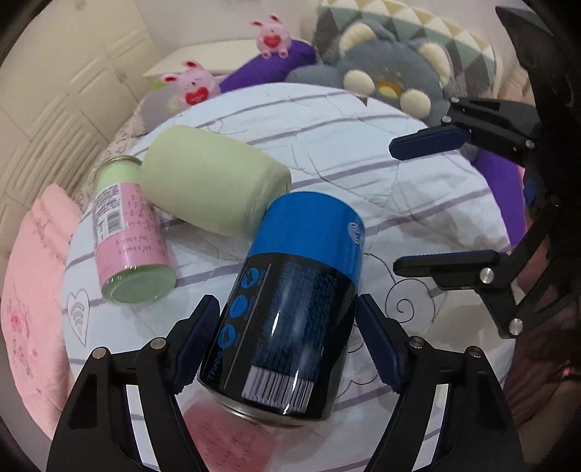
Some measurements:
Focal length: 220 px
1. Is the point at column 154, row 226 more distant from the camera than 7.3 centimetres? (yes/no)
Yes.
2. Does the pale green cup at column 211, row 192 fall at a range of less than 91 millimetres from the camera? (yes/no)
No.
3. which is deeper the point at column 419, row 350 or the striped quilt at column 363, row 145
Looks like the striped quilt at column 363, row 145.
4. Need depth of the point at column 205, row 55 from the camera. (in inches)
Estimated at 33.2 inches.
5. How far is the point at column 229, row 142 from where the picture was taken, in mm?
Maybe 140 millimetres.
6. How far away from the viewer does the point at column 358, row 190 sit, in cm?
Around 18.3 centimetres.
